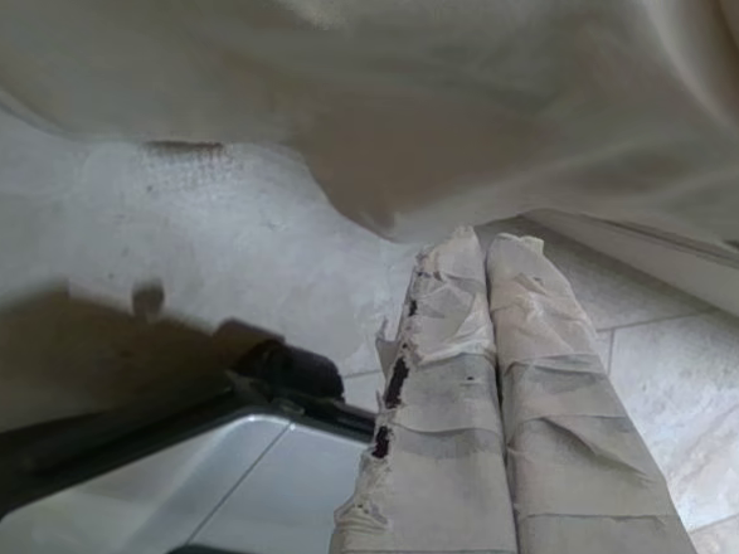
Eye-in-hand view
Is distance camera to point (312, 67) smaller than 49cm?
yes
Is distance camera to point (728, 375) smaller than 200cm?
yes
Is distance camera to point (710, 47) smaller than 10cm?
no
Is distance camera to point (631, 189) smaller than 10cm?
no
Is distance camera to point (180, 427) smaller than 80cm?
yes
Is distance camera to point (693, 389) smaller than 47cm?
no
